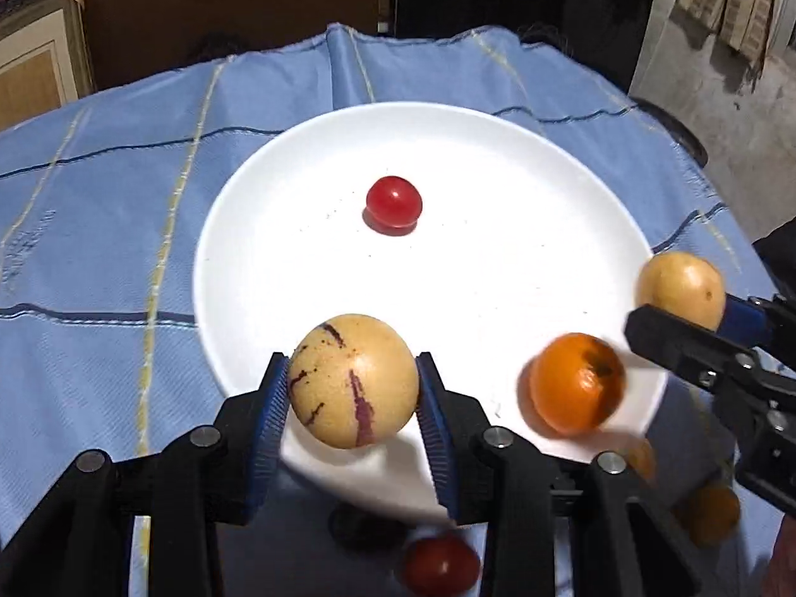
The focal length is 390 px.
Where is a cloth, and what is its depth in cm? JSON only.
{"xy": [59, 244], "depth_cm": 22.3}
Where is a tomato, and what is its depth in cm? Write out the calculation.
Position in the image: (394, 205)
Edge pixels: (368, 190), (419, 216)
Size in the image = sqrt((419 - 368)^2 + (216 - 190)^2) = 57 px
Actual size ≈ 3.2 cm
Distance = focal length * actual size / size in the image = 390 * 3.2 / 57 = 21.9 cm
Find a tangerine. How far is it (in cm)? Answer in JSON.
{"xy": [577, 381], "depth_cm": 13.3}
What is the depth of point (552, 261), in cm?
21.5
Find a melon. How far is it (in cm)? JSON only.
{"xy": [354, 380], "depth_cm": 9.5}
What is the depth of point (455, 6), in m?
0.878
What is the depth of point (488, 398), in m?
0.168
